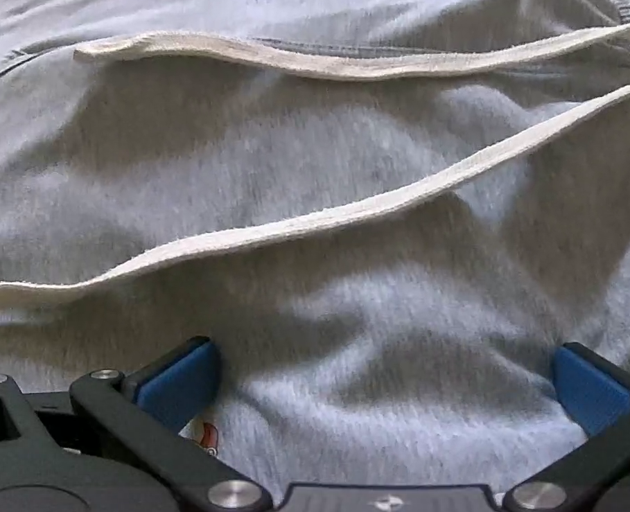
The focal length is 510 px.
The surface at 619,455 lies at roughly 5.8 centimetres from the camera.
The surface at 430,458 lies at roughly 11.9 centimetres from the camera.
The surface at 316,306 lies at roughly 14.6 centimetres from the camera.
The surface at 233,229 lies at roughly 16.2 centimetres from the camera.
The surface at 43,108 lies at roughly 20.1 centimetres from the camera.
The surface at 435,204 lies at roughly 16.0 centimetres from the camera.
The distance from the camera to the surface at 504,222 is 15.3 centimetres.
